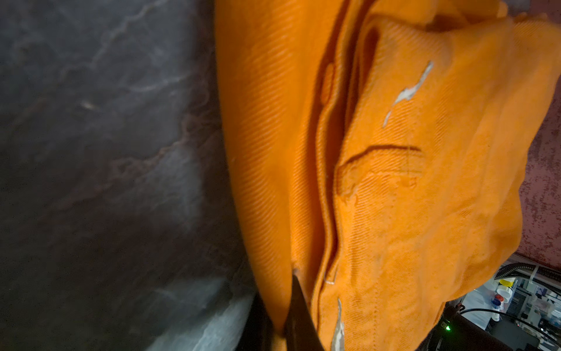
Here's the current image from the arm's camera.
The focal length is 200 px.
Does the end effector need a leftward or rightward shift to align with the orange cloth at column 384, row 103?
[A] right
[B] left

A

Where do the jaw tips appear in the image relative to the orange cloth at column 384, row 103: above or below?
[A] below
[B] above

A

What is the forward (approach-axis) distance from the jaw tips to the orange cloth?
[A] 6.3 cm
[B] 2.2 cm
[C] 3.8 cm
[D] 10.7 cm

B

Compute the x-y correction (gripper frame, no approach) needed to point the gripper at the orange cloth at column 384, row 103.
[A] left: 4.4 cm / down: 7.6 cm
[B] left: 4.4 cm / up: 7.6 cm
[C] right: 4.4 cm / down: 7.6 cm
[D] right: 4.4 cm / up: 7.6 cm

D

